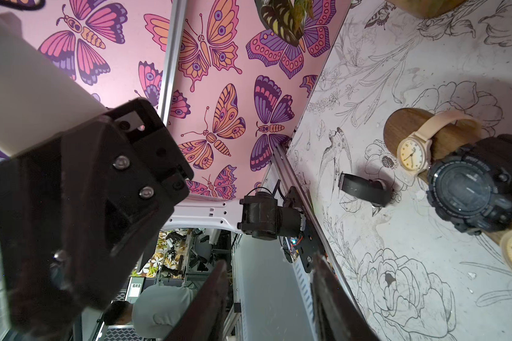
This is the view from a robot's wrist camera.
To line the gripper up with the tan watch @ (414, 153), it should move 0.135 metres right and 0.004 metres up.
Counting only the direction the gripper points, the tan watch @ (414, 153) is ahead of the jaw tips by 0.111 metres.
